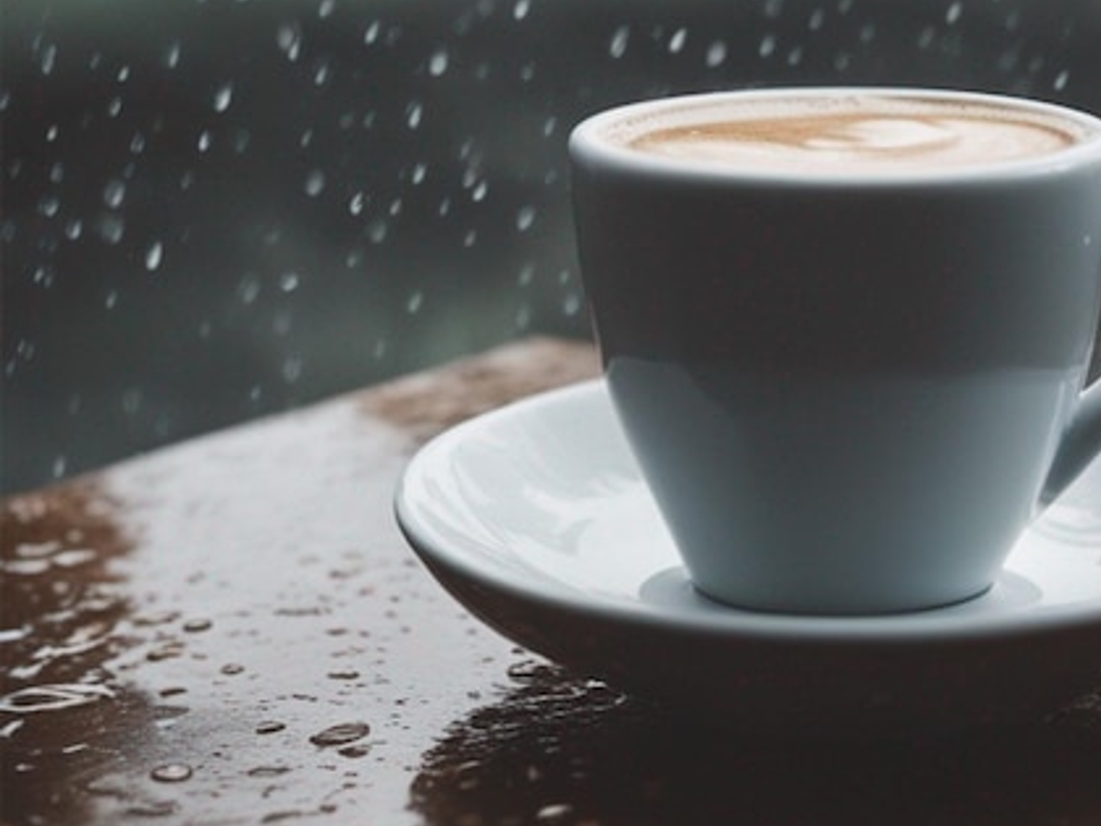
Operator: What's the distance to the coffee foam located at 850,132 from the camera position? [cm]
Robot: 58 cm.
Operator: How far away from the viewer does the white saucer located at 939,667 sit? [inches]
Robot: 20 in.
